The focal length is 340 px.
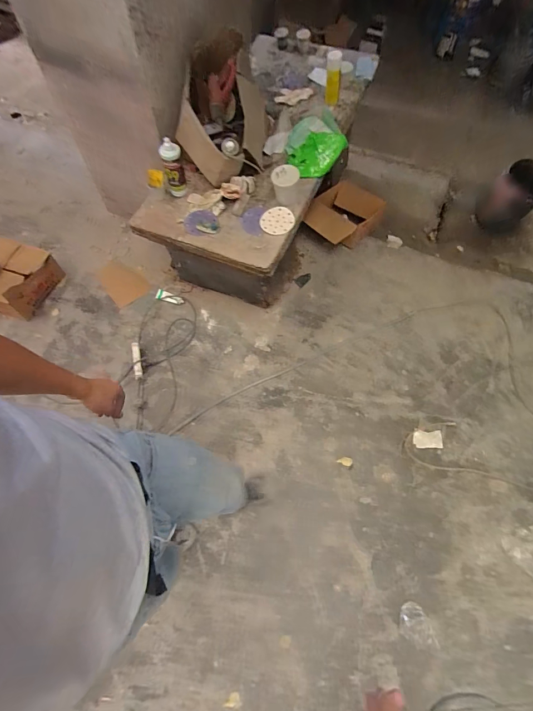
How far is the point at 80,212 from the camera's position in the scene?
1.926 m

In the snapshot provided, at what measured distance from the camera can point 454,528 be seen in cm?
135.0

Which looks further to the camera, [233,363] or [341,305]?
[341,305]

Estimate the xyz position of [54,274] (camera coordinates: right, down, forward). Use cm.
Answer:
(-102.8, -39.4, 167.8)

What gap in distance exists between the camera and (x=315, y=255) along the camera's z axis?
6.345ft

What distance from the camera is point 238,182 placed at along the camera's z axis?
57.15 inches

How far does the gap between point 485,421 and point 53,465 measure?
1.709 metres

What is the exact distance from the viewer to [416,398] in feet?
5.193

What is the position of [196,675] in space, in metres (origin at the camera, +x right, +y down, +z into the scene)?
(-0.231, 1.051, 1.144)

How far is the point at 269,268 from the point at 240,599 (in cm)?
122.4

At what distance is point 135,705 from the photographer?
1.103 meters

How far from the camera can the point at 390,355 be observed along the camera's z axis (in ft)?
5.517

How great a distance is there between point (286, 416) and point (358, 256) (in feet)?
3.446

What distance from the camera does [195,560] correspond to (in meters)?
1.288

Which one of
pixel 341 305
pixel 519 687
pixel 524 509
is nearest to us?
pixel 519 687

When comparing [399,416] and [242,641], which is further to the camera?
[399,416]

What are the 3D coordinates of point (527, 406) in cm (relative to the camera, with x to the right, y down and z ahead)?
(121.8, 23.7, 158.6)

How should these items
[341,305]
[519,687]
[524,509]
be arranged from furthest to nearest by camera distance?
[341,305]
[524,509]
[519,687]

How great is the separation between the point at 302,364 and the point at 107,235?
127.4 centimetres

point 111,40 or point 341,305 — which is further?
point 341,305

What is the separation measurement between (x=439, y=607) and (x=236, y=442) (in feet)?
3.112

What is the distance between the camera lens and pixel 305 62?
5.494 feet

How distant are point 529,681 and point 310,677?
727mm
